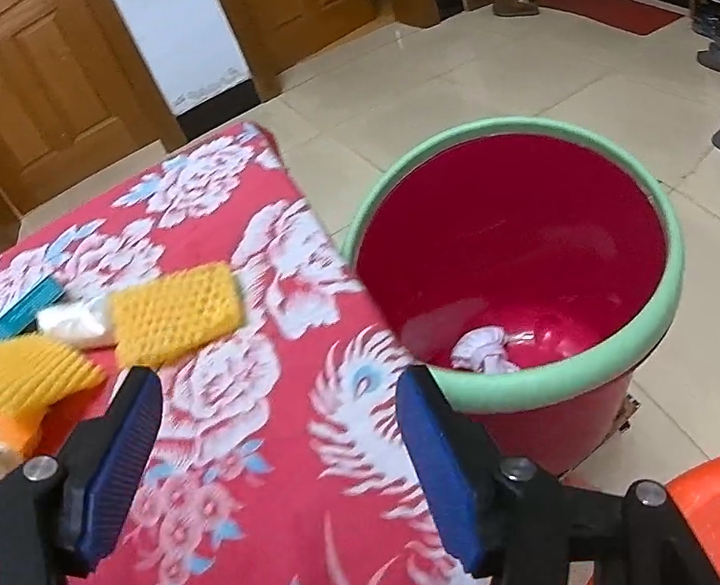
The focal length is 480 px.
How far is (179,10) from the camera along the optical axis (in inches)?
58.73

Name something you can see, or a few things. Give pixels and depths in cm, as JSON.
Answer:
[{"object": "crumpled white tissue", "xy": [484, 351], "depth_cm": 49.2}, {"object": "flowered red cloth", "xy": [213, 492], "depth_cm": 21.3}, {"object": "red bin", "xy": [511, 257], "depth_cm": 46.4}]

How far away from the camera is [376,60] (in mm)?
1905

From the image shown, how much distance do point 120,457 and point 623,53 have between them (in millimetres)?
1992

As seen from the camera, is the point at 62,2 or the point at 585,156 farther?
the point at 62,2

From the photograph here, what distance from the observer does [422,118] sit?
1.48m

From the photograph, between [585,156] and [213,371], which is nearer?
[213,371]

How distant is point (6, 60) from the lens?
1407 millimetres

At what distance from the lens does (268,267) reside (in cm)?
31.6

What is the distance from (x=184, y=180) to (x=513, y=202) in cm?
31.0

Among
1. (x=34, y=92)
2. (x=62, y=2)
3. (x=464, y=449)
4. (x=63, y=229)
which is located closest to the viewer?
(x=464, y=449)

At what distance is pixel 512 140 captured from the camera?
0.37 m

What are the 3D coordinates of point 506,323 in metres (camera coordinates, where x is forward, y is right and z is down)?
(0.526, 0.166, 0.036)

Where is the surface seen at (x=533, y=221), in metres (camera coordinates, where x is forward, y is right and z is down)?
(0.423, 0.162, -0.061)

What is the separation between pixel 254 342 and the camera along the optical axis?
0.900 ft

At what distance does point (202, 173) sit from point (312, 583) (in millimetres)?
375

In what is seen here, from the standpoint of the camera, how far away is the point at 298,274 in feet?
1.00

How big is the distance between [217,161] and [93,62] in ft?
5.51
